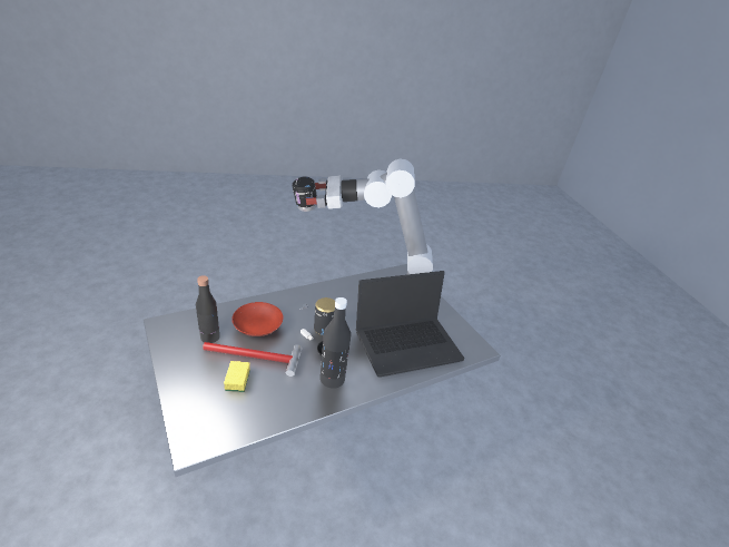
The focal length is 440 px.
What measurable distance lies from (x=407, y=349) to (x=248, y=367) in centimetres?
51.1

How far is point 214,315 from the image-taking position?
52.03 inches

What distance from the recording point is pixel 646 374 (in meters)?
2.45

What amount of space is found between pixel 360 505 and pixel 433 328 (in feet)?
2.48

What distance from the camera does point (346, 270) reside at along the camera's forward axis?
294.5 centimetres

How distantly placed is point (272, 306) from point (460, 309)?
5.076ft

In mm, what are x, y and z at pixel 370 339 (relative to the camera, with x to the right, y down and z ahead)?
(18, 222, 1453)

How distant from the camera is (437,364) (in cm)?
140.1

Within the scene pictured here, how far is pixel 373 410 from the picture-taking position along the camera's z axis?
6.650ft

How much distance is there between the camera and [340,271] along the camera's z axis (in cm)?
292.5

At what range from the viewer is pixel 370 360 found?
54.46 inches

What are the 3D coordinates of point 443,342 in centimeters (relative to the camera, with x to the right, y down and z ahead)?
(26.8, 23.8, 148.4)

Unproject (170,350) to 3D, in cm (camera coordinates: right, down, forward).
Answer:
(-59.4, 23.8, 132.5)

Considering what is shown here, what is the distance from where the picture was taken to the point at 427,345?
1.46m

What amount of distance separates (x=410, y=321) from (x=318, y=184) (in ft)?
1.87

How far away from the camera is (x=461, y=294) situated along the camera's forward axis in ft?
9.42
